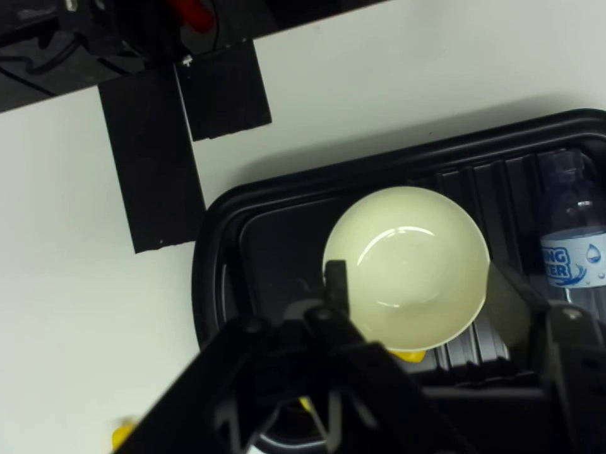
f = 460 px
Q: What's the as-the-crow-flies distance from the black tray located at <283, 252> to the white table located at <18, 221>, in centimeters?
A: Roughly 17.1 cm
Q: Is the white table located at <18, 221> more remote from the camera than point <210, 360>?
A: Yes
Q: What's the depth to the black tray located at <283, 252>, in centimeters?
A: Roughly 27.2 cm
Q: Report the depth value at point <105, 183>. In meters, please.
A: Roughly 0.291 m
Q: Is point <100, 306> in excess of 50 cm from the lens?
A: No
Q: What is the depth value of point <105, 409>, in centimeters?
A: Roughly 29.8 cm
